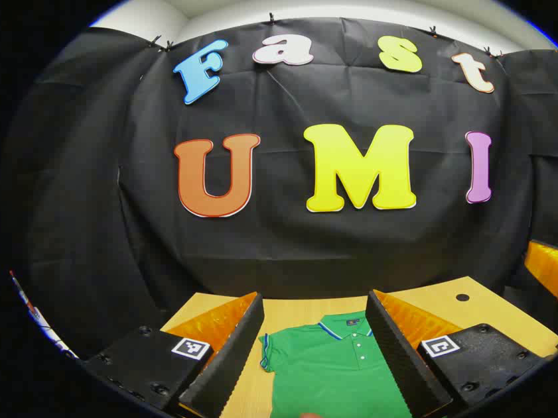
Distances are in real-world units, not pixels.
Operator: Say how far the spot at (249,238) is from the spot at (183,77).
Robot: About 78.0 cm apart.
Operator: Tell me the distance from the camera to the spot at (397,69).
Robot: Roughly 52.0 cm.
Operator: farther from camera: the spot at (271,62) than the spot at (466,322)?
Robot: Yes.
Operator: Distance of the spot at (226,171) from the lens?
Robot: It's roughly 65.1 cm from the lens.
